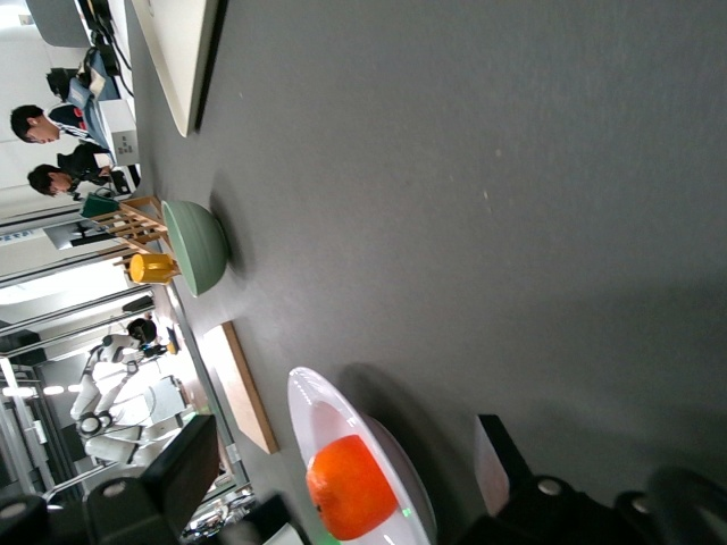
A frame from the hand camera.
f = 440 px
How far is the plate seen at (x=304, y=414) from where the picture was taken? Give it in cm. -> 38.9 cm or so.
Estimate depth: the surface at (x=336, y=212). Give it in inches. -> Estimated at 11.2 in.
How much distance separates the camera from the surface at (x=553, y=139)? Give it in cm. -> Looks like 13.9 cm.
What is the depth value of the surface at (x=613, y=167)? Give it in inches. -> Maybe 5.0 in.
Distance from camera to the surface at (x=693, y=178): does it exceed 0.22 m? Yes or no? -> no
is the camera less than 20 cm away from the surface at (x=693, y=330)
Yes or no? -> yes
